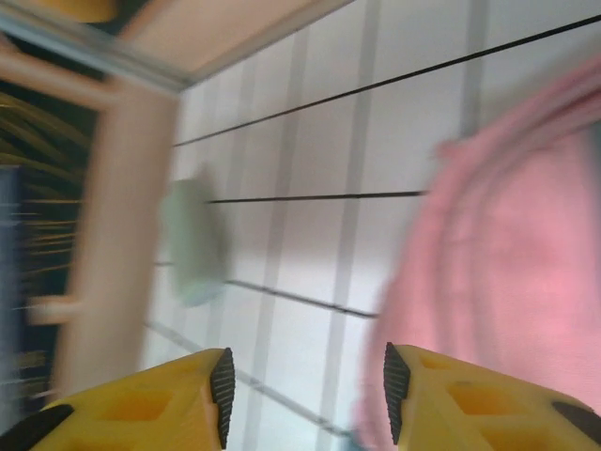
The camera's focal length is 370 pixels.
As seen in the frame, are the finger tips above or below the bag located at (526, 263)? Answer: Below
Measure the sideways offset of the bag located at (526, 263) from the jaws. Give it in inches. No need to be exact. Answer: 5 inches to the right
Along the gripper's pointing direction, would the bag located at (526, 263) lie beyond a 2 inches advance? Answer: Yep
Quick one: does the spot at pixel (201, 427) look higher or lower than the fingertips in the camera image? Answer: Lower
